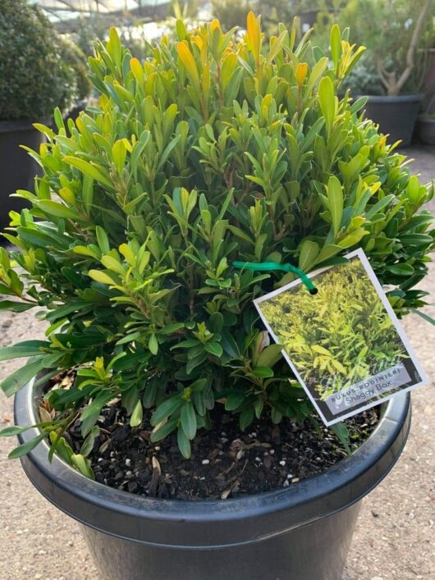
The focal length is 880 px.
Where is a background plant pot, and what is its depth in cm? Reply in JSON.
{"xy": [395, 115], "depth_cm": 310.6}
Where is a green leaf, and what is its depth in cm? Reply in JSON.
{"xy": [335, 203], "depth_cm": 68.5}
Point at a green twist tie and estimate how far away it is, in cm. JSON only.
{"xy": [278, 267], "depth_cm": 71.5}
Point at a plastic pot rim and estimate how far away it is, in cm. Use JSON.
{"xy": [214, 511], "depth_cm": 73.1}
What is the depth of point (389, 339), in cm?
75.2
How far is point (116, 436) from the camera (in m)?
0.874
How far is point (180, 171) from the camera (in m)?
0.751
